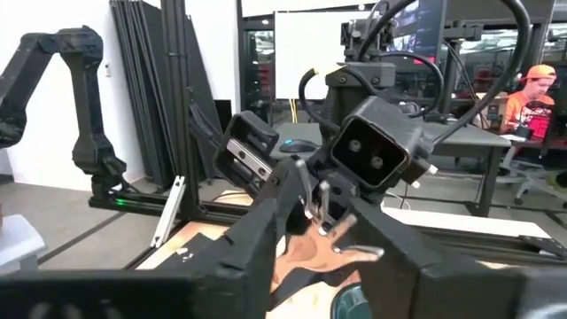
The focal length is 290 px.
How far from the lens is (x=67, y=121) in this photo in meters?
2.34

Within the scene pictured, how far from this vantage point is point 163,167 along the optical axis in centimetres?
282.8

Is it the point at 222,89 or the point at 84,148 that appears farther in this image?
the point at 222,89

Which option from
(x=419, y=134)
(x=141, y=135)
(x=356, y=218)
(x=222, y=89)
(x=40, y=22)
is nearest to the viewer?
(x=356, y=218)

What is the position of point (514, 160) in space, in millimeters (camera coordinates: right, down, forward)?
(2180, 22, 2753)

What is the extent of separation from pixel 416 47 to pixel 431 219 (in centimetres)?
57.6

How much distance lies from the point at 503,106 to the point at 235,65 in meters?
2.80

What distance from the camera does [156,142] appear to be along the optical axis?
8.972ft

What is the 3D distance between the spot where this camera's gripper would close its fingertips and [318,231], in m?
0.07

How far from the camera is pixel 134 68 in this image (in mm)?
2538

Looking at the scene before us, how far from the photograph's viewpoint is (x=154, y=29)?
2525mm

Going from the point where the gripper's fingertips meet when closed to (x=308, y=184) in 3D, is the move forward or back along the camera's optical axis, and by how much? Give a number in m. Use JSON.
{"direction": "forward", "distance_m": 0.083}

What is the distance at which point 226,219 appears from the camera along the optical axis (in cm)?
62.5

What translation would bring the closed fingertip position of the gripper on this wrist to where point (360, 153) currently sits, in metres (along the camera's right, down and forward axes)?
(0.038, -0.022, 0.088)

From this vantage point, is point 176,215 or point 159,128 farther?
point 159,128

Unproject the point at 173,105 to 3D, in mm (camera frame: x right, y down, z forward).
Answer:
(-233, -107, 569)

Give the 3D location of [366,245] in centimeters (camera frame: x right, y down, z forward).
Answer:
(2.3, 2.6, 8.7)

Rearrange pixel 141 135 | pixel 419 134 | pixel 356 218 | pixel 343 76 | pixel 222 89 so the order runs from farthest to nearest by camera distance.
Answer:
pixel 222 89 → pixel 141 135 → pixel 343 76 → pixel 419 134 → pixel 356 218

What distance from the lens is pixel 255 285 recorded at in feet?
0.22

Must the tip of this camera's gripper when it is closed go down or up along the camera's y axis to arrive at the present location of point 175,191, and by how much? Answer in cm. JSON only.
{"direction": "down", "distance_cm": 5.2}

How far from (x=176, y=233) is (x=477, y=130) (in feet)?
3.19

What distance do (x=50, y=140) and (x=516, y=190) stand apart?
4.36 metres

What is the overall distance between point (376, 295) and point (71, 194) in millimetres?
3081

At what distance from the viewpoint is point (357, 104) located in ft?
0.83

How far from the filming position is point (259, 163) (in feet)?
0.72

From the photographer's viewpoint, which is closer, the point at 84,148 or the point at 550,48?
the point at 84,148

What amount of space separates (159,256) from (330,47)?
2.77 metres
